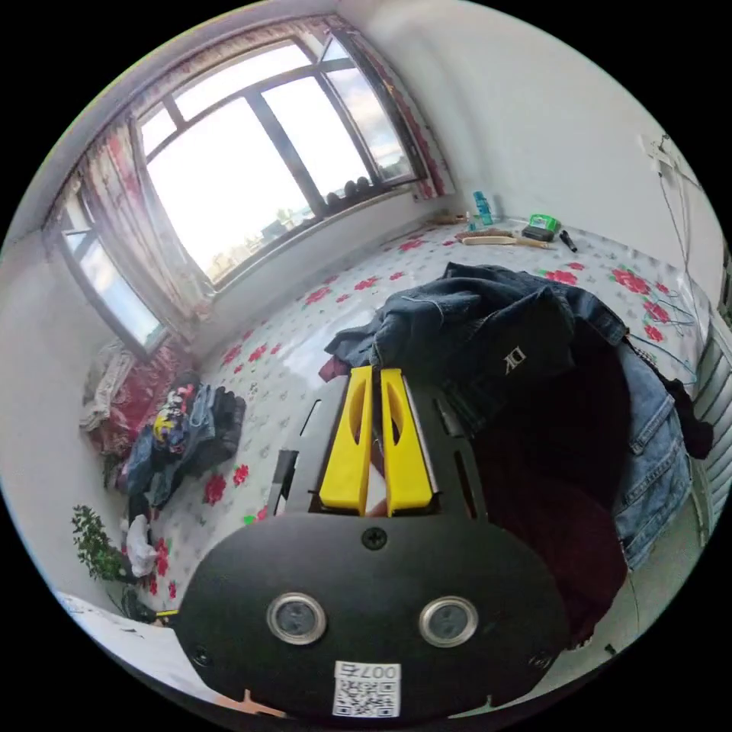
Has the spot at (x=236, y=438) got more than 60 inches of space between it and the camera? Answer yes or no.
no
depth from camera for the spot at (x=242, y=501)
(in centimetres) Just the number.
60.6
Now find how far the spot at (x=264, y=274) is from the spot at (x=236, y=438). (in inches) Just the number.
57.4
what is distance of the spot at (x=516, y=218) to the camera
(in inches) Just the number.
45.9
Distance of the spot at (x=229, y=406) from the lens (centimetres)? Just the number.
86.3
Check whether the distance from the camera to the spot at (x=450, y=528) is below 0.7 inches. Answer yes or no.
no
